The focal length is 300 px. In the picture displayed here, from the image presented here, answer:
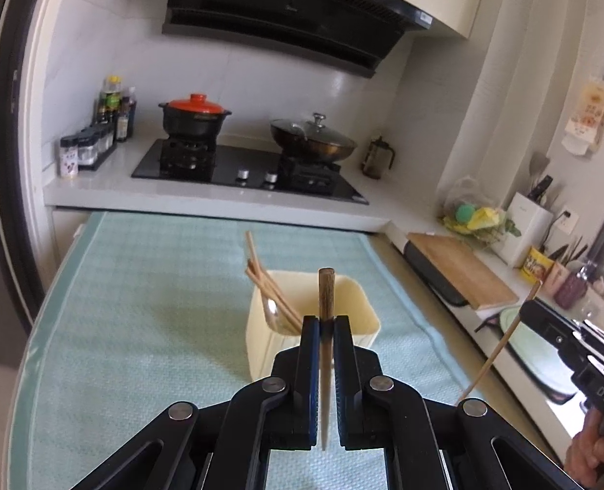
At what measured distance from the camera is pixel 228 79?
105.2 centimetres

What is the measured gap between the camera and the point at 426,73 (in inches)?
41.33

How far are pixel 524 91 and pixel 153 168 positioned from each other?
4.219 ft

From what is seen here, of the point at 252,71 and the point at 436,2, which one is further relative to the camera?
the point at 252,71

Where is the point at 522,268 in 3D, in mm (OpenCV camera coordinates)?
(793, 85, 877)

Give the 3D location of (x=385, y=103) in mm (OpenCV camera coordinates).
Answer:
(385, -674, 1273)

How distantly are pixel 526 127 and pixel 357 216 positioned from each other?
717mm

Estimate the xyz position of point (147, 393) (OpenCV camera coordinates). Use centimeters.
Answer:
(-21.2, 19.7, 33.2)

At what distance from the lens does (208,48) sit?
3.139 feet

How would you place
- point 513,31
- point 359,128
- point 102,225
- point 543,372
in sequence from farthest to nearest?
point 359,128
point 513,31
point 102,225
point 543,372

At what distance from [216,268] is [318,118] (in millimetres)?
665

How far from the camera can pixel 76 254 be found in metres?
0.497

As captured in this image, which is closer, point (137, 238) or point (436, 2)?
point (137, 238)

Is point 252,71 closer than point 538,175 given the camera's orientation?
No

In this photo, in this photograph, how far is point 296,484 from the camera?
0.279 meters

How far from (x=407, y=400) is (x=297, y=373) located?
0.032 m

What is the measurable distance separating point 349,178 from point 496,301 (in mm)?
769

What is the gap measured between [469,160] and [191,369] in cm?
109.7

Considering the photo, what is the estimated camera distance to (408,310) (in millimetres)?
639

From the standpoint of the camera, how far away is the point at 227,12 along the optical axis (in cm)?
79.3

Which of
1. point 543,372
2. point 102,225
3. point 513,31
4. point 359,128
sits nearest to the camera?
point 543,372

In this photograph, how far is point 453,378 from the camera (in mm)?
483

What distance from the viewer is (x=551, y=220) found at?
812mm
